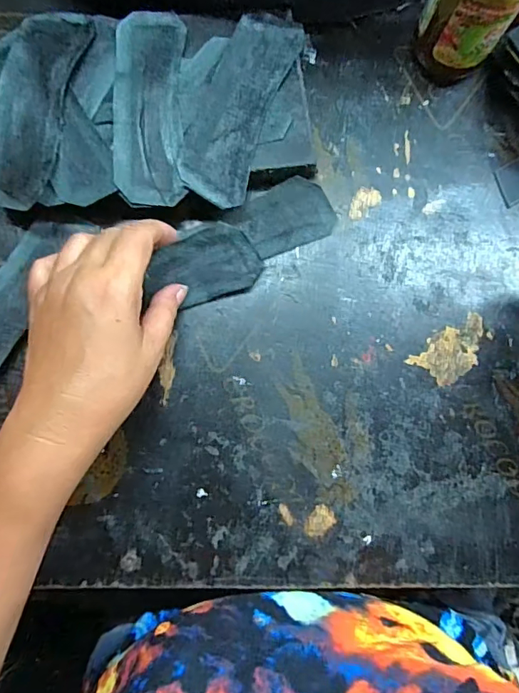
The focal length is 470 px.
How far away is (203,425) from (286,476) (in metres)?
0.07

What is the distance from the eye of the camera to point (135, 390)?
284 millimetres

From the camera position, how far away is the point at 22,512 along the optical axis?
258 mm

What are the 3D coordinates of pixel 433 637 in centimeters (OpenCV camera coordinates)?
(10.8, 18.0, 29.5)

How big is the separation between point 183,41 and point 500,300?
0.998ft

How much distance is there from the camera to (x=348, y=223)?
0.35m

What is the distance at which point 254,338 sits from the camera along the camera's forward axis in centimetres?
34.5

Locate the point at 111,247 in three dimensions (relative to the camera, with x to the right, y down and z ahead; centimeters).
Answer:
(-8.7, -5.9, 28.4)

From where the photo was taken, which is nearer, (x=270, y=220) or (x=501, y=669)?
(x=270, y=220)

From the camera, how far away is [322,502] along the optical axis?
33.1 centimetres

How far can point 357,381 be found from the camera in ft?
1.12

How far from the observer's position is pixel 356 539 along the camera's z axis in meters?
0.33

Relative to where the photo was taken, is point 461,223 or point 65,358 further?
point 461,223

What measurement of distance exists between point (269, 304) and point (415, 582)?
0.22 meters

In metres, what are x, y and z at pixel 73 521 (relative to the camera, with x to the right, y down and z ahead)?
(-0.121, 0.114, 0.325)

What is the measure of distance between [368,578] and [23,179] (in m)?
0.36

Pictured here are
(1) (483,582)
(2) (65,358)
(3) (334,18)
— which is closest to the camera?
(2) (65,358)

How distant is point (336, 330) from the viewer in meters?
0.34

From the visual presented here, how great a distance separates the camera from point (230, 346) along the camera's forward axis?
0.34 meters

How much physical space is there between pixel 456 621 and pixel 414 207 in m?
0.32

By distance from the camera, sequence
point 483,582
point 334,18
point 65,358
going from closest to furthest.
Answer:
point 65,358
point 483,582
point 334,18

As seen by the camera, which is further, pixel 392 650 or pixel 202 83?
pixel 202 83

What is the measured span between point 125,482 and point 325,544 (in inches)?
5.63
